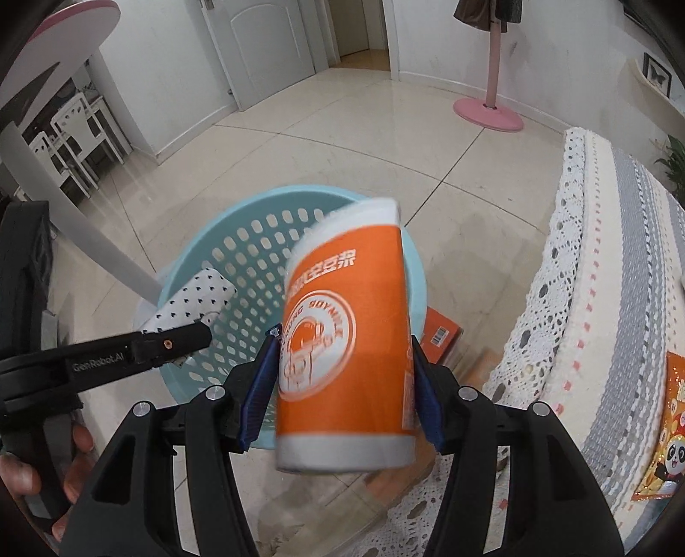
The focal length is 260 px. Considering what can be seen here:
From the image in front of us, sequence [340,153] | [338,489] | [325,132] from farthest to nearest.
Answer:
[325,132] > [340,153] > [338,489]

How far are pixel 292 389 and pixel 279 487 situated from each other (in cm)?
48.4

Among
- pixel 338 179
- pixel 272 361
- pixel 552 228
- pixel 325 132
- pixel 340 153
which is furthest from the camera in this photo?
pixel 325 132

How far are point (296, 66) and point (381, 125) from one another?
1.189m

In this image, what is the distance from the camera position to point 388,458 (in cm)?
7.0

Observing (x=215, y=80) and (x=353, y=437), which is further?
(x=215, y=80)

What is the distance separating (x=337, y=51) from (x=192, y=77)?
4.446 feet

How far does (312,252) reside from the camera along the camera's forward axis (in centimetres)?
11.3

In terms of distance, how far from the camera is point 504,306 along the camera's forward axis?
0.502m

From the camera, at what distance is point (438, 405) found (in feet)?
0.229

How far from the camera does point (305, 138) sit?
1004 millimetres

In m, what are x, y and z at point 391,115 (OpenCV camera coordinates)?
(0.219, -0.740, 1.027)

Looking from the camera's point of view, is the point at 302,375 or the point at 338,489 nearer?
the point at 302,375

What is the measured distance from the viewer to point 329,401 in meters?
0.077

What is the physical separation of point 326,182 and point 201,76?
50.93 inches

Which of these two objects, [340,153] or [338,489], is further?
[340,153]

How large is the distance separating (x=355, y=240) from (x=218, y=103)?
1860 mm

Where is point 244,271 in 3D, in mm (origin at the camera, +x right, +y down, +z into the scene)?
(-134, -9, 343)

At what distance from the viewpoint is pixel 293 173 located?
870 mm

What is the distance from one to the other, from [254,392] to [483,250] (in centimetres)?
64.5

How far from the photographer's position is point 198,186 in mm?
970

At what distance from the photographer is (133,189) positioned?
118.2cm

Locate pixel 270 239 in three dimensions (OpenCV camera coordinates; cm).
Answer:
(-9.5, -5.1, 33.7)
